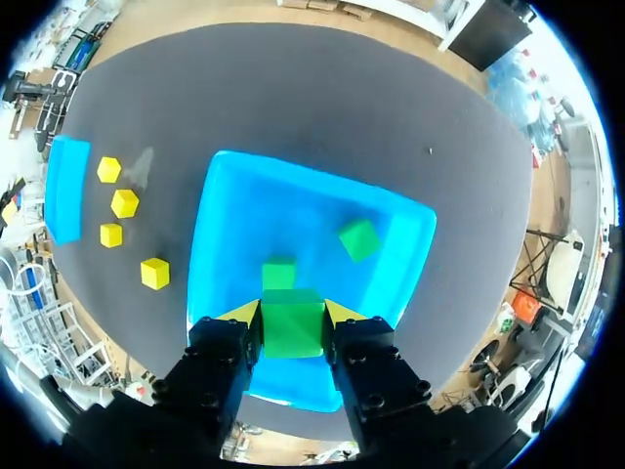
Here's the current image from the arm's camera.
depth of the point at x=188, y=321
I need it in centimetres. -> 15.6cm
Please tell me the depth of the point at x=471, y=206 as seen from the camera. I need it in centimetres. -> 18.0cm
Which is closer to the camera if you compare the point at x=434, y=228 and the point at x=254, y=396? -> the point at x=434, y=228
